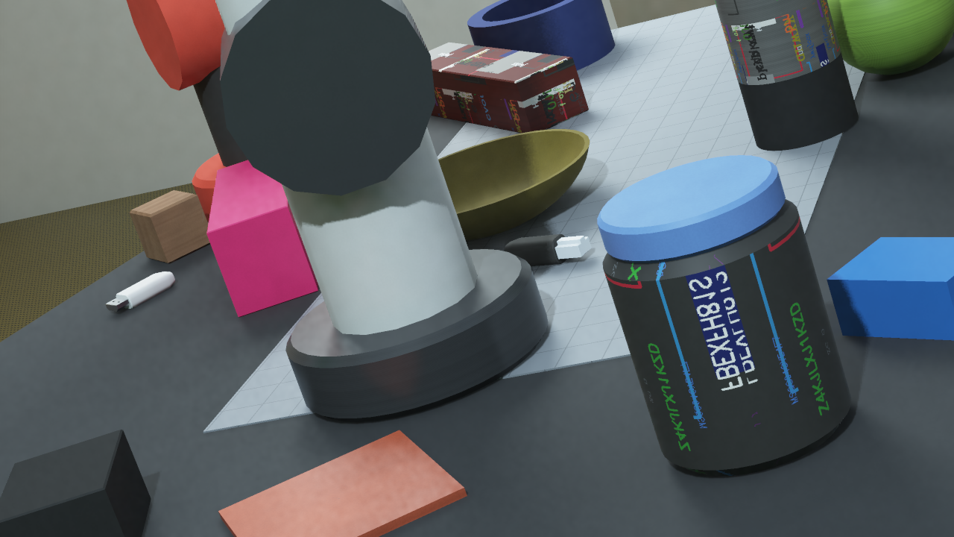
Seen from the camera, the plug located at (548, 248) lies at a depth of 1.12 m.
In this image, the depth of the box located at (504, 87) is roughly 1.39 m.
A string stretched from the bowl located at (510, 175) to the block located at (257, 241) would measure 0.17 m.
